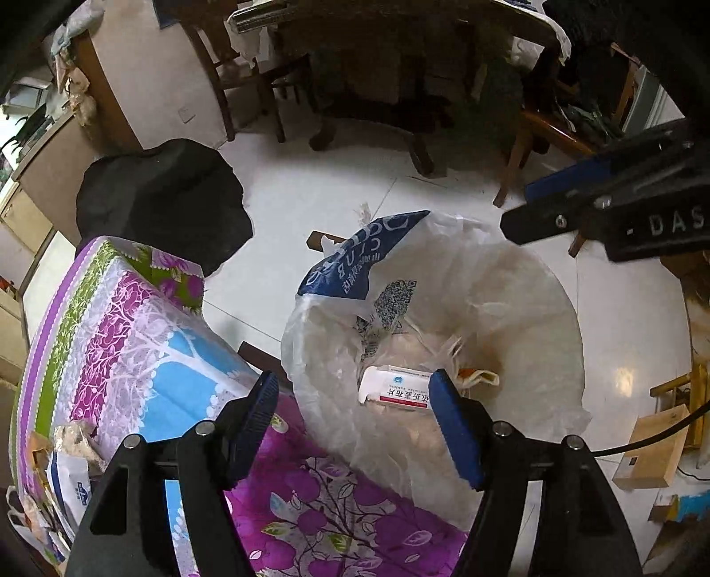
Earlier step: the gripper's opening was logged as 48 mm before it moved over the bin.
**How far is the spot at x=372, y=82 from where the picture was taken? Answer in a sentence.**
From the look of it, the spot at x=372, y=82 is 84.2 cm from the camera.

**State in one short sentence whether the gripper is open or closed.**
The gripper is open, with a wide gap between its two fingers.

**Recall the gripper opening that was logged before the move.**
48 mm

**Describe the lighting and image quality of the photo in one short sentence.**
The room is lit well enough to see clearly, with darker areas under the furniture at the top and dark, curved edges from a wide-angle lens.

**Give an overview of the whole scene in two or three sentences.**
A gripper with dark fingers hovers over a bin lined with a whitish plastic bag, which has a small white box with red and blue printing inside. A colorful cloth with floral and tree patterns covers a surface on the left. Wooden furniture stands on a pale tiled floor in the background.

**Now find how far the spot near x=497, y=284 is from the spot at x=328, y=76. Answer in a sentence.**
The spot at x=328, y=76 and the spot near x=497, y=284 sit about 137.7 cm from each other.

